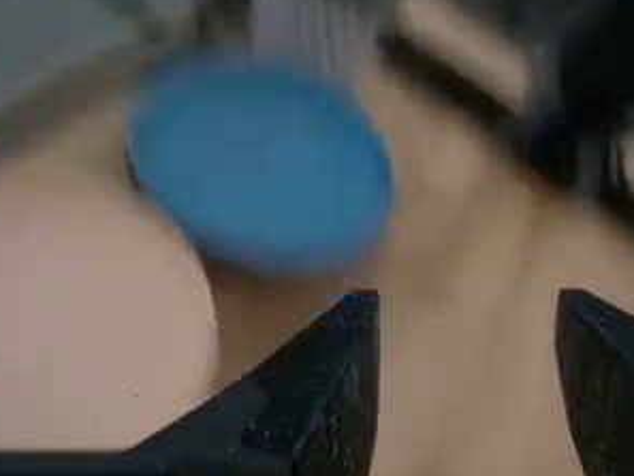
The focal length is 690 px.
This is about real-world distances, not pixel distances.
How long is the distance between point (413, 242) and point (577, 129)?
0.770 ft

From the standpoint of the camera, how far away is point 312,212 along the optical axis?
51.8 cm

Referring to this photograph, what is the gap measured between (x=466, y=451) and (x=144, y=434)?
0.25m

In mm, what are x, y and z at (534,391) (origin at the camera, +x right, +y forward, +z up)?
(190, 586, -134)

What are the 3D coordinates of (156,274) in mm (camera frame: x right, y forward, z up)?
(-101, 467, -23)

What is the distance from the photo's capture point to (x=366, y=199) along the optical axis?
0.53m

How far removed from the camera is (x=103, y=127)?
0.56 m

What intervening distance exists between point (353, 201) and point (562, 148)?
33.7 centimetres

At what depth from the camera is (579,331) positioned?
9.1cm

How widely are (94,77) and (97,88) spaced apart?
0.52 inches

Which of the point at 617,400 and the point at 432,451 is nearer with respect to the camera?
the point at 617,400

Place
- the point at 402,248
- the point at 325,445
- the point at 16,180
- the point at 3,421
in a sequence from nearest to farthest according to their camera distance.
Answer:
the point at 325,445
the point at 3,421
the point at 16,180
the point at 402,248

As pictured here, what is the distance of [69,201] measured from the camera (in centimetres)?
46.5

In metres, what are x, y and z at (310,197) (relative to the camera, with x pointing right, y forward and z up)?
(-0.003, 0.527, 0.031)

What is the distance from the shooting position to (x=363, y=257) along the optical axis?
623mm

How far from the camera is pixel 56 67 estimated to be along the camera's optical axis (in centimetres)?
191.1

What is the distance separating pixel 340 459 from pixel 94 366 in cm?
37.4

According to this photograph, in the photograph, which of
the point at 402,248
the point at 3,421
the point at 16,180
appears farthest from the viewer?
the point at 402,248

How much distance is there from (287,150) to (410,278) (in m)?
0.17

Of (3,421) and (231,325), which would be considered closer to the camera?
(3,421)

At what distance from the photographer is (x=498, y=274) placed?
665mm

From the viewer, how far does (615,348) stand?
7.9 centimetres

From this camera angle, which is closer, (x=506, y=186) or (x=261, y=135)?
(x=261, y=135)
